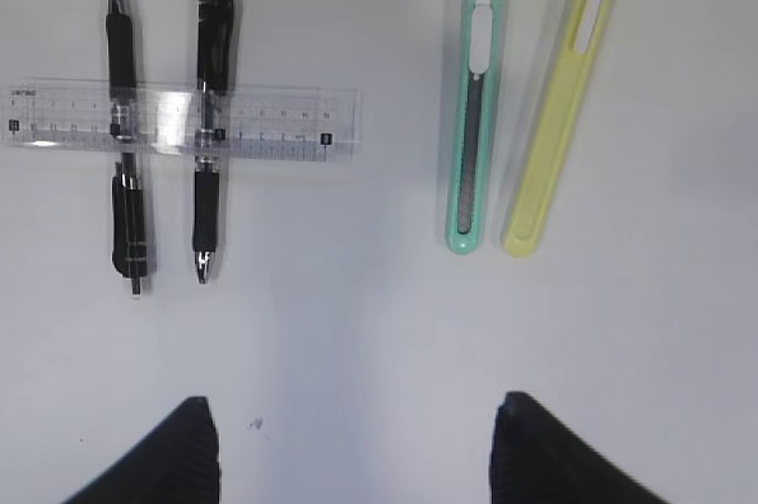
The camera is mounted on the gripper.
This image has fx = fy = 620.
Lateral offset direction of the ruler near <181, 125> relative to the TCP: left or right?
left

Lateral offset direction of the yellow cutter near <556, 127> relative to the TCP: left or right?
right

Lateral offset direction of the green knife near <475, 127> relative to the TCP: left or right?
right

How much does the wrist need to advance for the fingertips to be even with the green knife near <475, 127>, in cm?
approximately 18.5 centimeters

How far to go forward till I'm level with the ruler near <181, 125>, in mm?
approximately 206 millimeters

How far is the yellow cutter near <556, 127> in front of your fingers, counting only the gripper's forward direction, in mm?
approximately 181 millimeters

